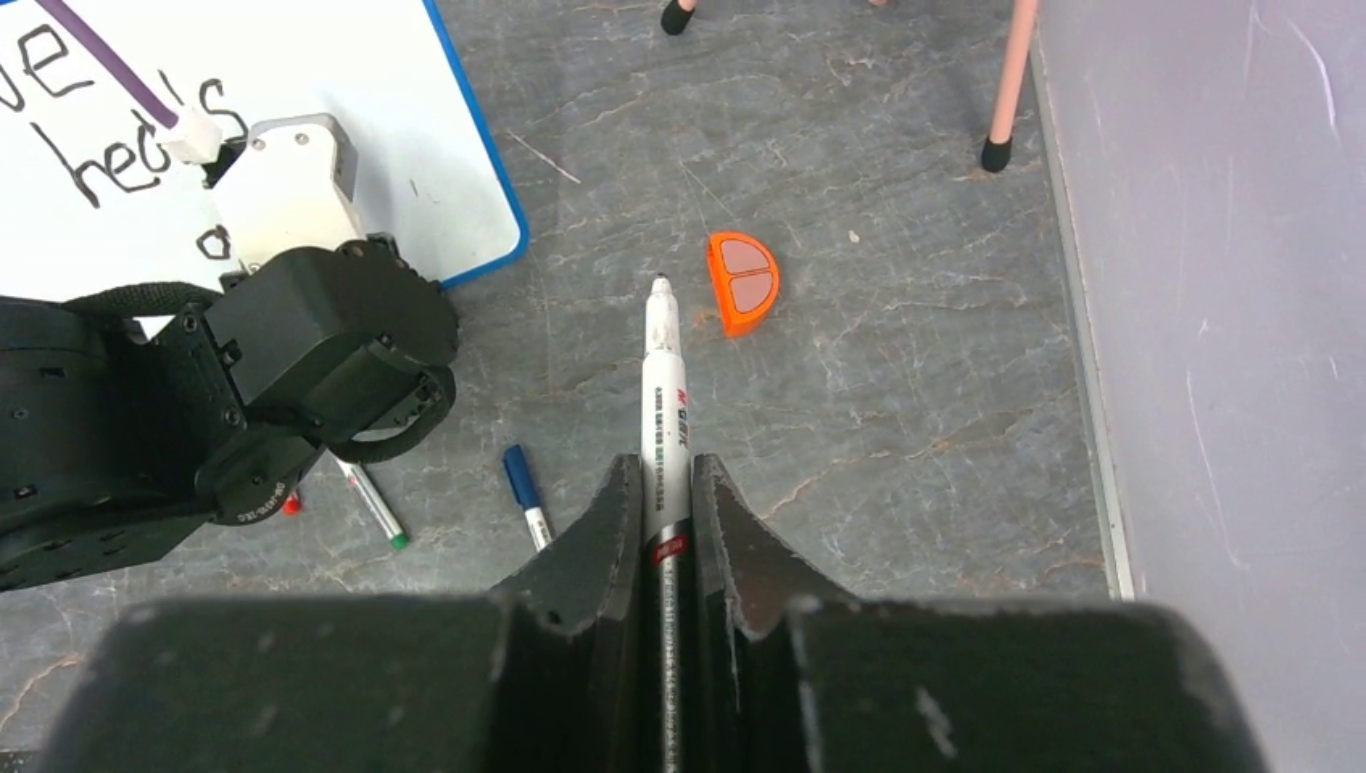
If the marker located at 514,459 were spun around to face directly toward the orange half-round block located at 741,264, which side of the picture would it be facing, right or left?
Right.
After applying np.flipud to the image, which would appear higher, the orange half-round block located at 741,264 or the marker located at 514,459?
The marker.
Which direction, right or left in the image, do you nudge the marker located at 514,459 to move it farther from the orange half-round block located at 741,264?
Left.
